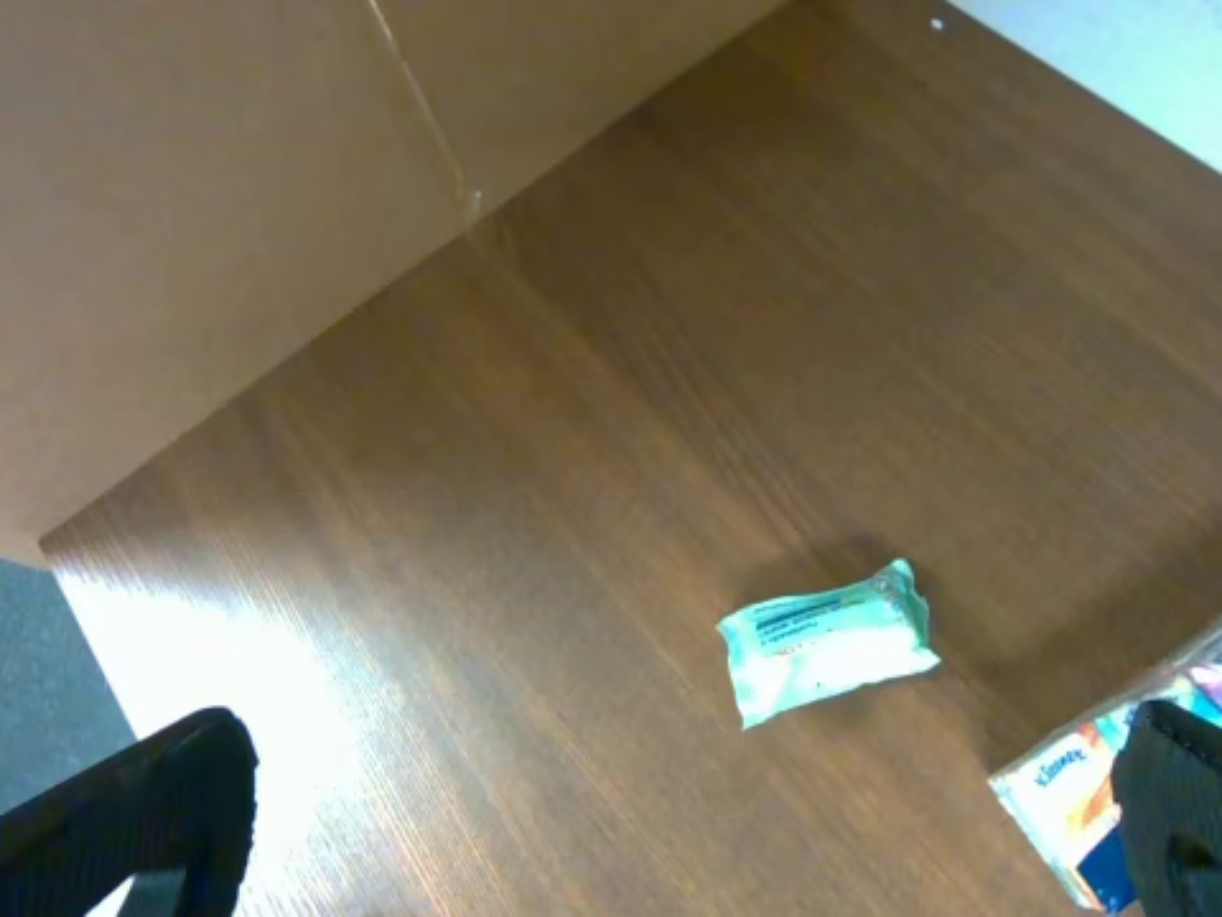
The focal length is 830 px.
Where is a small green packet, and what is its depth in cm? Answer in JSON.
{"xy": [821, 645], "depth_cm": 45.1}
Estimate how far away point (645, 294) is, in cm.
60.5
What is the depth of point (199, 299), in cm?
53.7
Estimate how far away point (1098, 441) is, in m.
0.524
